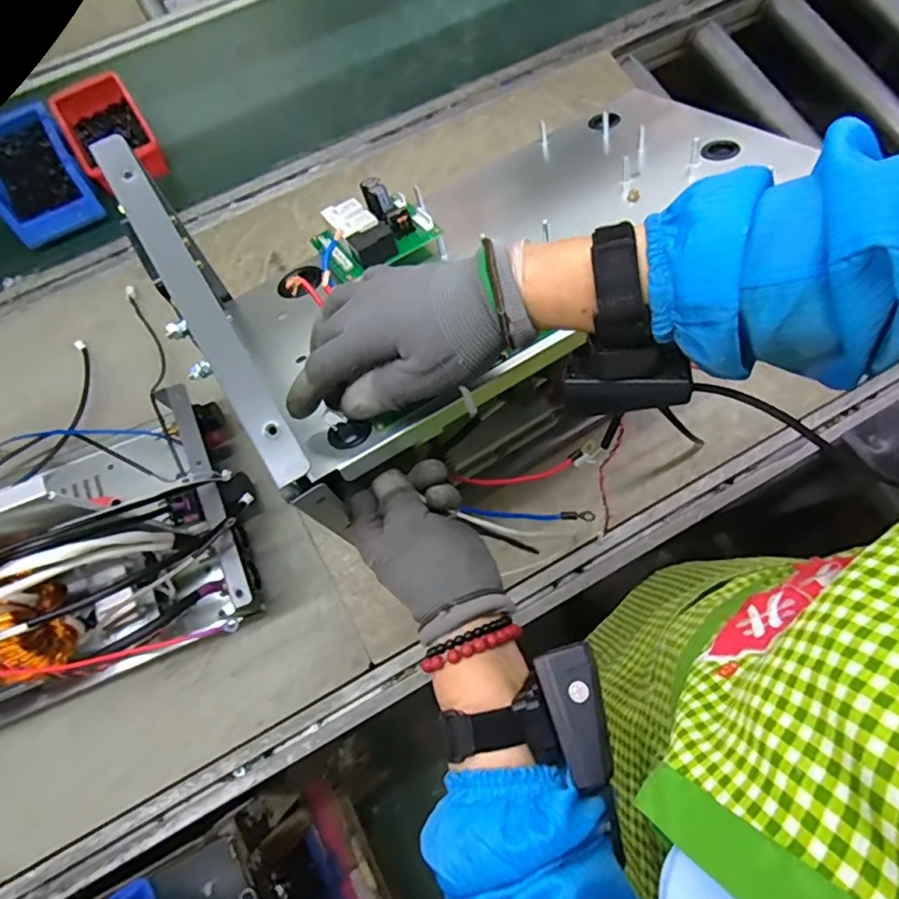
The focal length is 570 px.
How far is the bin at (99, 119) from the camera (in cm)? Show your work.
Endpoints: (96, 74), (154, 179)
Real span ≈ 16.4 cm
Span in pixels = √((154 − 96)² + (179 − 74)²) = 120 px
Distance from the camera = focal length × real span ÷ span in pixels = 570 × 16.4 ÷ 120 = 77.9 cm
